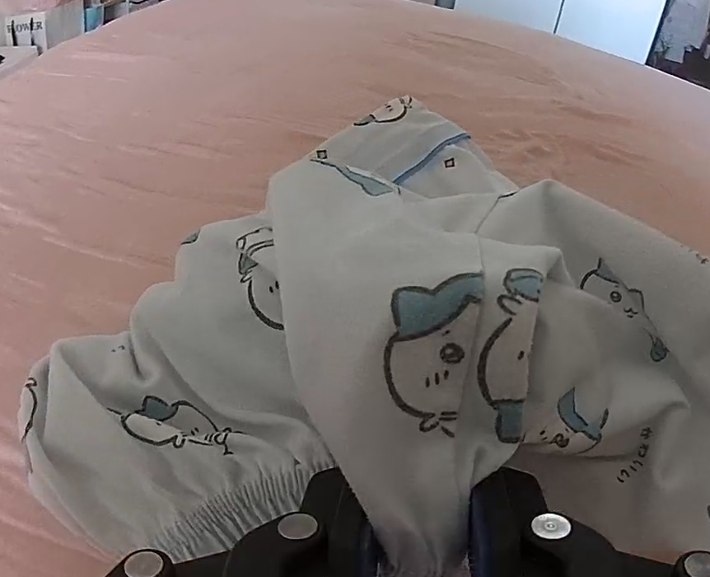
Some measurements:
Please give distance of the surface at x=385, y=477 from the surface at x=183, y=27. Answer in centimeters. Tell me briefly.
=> The surface at x=183, y=27 lies at a distance from the surface at x=385, y=477 of about 77.5 centimeters.
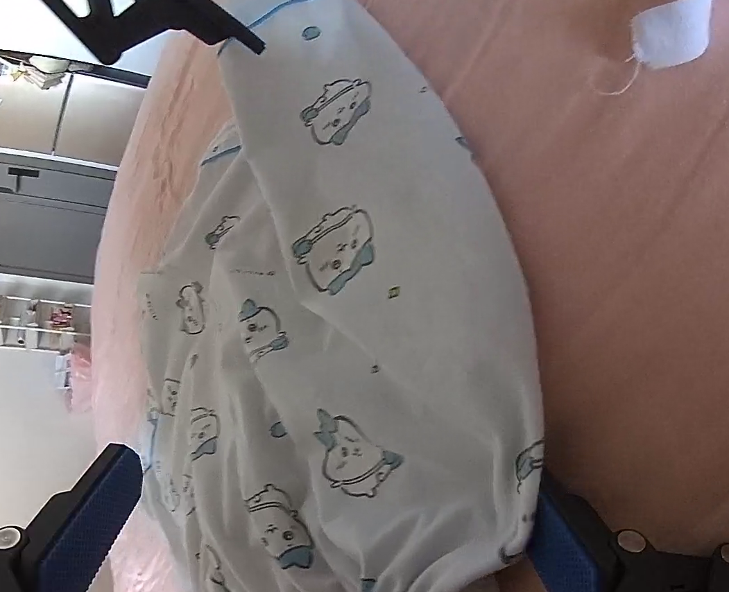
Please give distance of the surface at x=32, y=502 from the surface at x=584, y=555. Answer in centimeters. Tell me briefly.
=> The surface at x=584, y=555 lies at a distance from the surface at x=32, y=502 of about 229.6 centimeters.
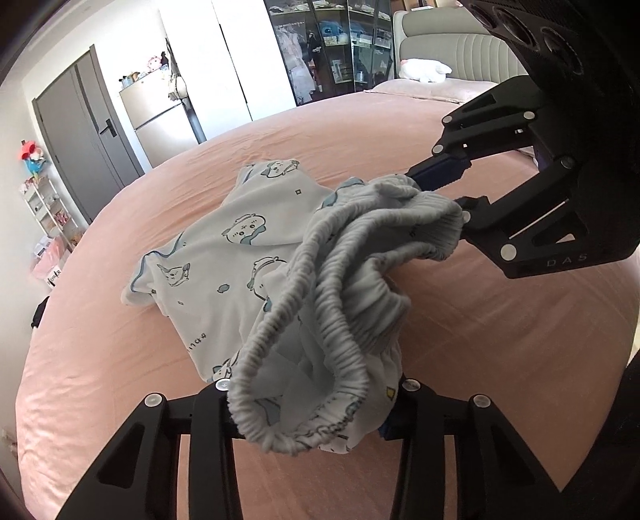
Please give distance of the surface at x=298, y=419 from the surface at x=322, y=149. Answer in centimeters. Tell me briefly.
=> The surface at x=322, y=149 lies at a distance from the surface at x=298, y=419 of about 48.6 centimeters.
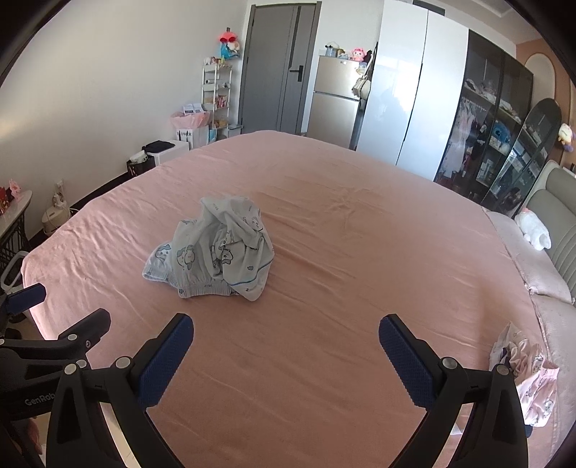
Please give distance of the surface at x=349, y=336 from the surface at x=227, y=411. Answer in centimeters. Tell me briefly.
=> The surface at x=227, y=411 lies at a distance from the surface at x=349, y=336 of about 20.6 centimeters.
